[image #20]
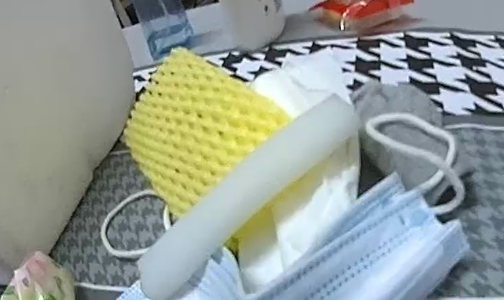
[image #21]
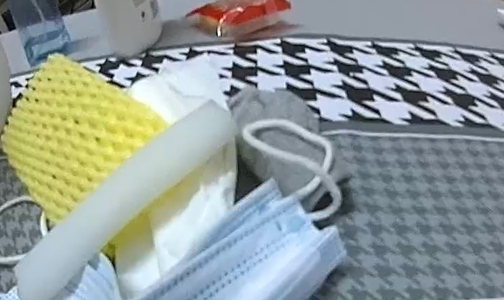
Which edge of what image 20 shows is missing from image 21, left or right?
Left.

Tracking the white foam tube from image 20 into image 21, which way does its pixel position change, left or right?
Left.

